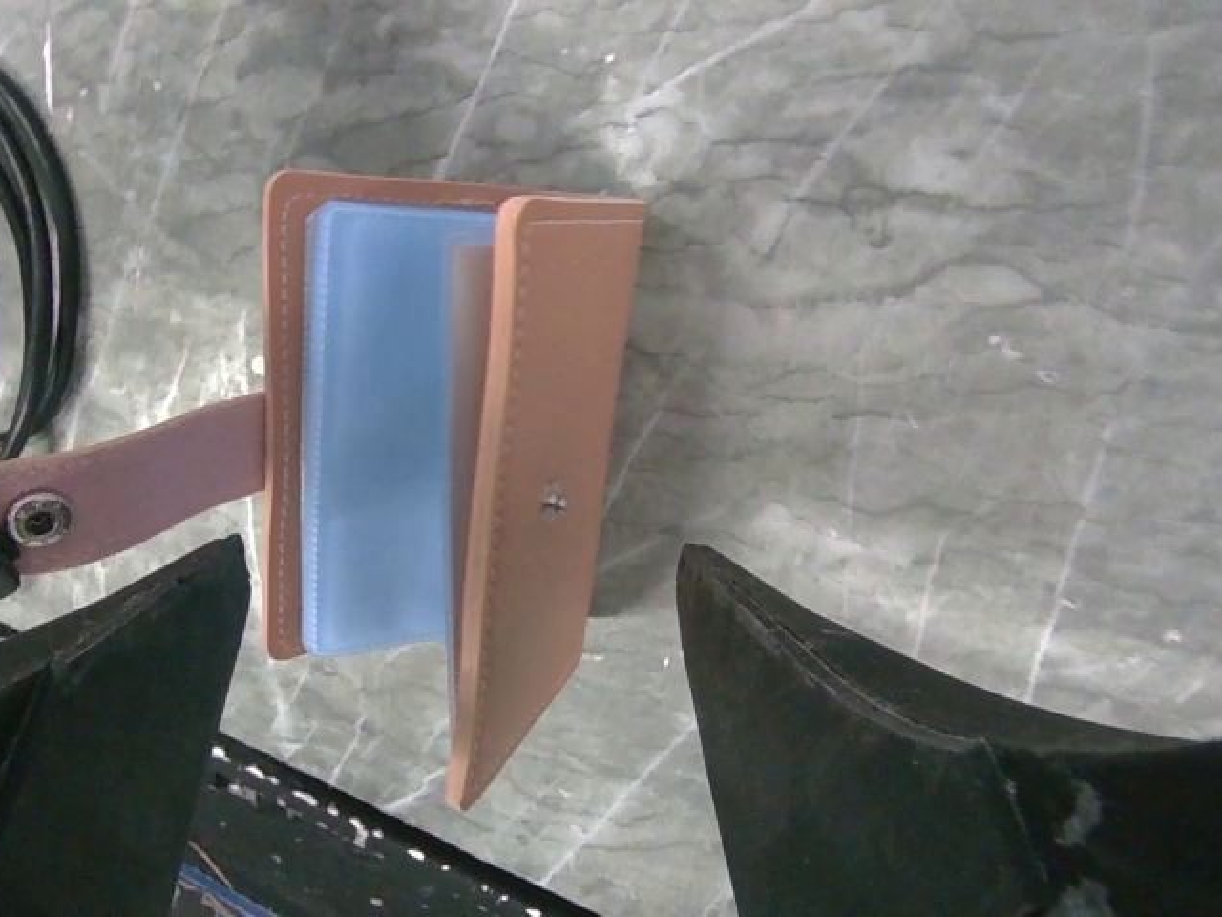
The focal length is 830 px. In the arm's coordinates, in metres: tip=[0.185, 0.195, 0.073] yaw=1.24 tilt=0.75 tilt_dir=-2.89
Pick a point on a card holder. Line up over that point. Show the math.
Card holder: pixel (556, 268)
Going straight down, the gripper lands at: (458, 558)
Error right in the picture ~ 0.014 m
Error up in the picture ~ 0.051 m
Picture right, in the arm's axes = (cos(yaw), sin(yaw)) = (cos(1.24), sin(1.24)) = (0.325, 0.946)
Picture up, in the arm's axes = (-sin(yaw), cos(yaw)) = (-0.946, 0.325)
Move = error right * picture right + error up * picture up = 0.014 * (0.325, 0.946) + 0.051 * (-0.946, 0.325) = (-0.044, 0.030) m
Target = tip + move = (0.185, 0.195) + (-0.044, 0.030) = (0.141, 0.225) m
Length of the move = sqrt((-0.044)**2 + 0.030**2) = 0.053 m
Lined up before moving (within 0.02 m)? 0.053 >= 0.02, so no
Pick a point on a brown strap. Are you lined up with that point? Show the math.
Brown strap: pixel (119, 488)
Going straight down, the gripper lands at: (458, 558)
Error right in the picture ~ -0.049 m
Error up in the picture ~ 0.015 m
Picture right, in the arm's axes = (cos(yaw), sin(yaw)) = (cos(1.24), sin(1.24)) = (0.325, 0.946)
Picture up, in the arm's axes = (-sin(yaw), cos(yaw)) = (-0.946, 0.325)
Move = error right * picture right + error up * picture up = -0.049 * (0.325, 0.946) + 0.015 * (-0.946, 0.325) = (-0.030, -0.041) m
Target = tip + move = (0.185, 0.195) + (-0.030, -0.041) = (0.155, 0.154) m
Length of the move = sqrt((-0.030)**2 + (-0.041)**2) = 0.051 m
Lined up (within 0.02 m)? 0.051 >= 0.02, so no
